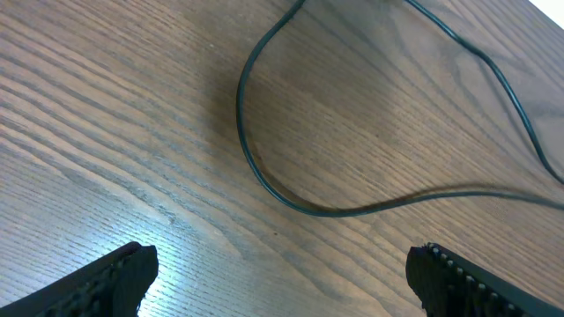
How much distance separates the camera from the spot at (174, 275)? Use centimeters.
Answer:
roughly 21 centimeters
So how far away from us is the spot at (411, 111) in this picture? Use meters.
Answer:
roughly 0.26 meters
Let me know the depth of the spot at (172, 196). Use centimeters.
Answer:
roughly 21 centimeters
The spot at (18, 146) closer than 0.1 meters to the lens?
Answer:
no
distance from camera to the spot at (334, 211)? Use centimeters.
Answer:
roughly 24 centimeters
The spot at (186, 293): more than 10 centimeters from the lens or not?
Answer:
yes
